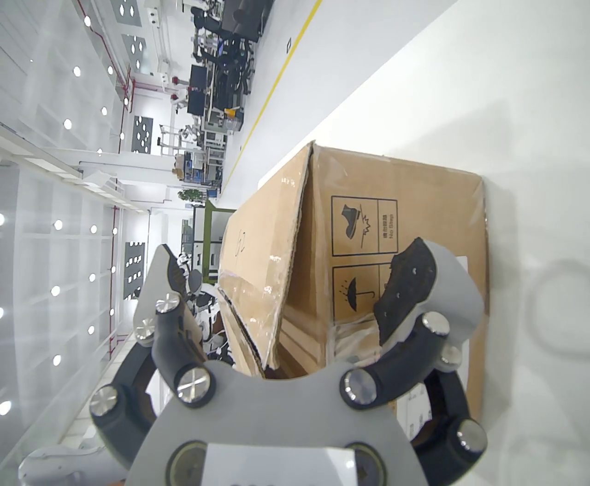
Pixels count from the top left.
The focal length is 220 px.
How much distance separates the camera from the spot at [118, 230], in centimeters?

607.3 centimeters

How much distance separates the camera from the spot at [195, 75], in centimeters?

368.2 centimeters

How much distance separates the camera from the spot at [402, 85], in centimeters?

23.8 centimeters

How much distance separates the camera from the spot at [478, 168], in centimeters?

17.1 centimeters

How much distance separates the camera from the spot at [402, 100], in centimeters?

23.9 centimeters

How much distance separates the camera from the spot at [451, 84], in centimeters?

18.7 centimeters

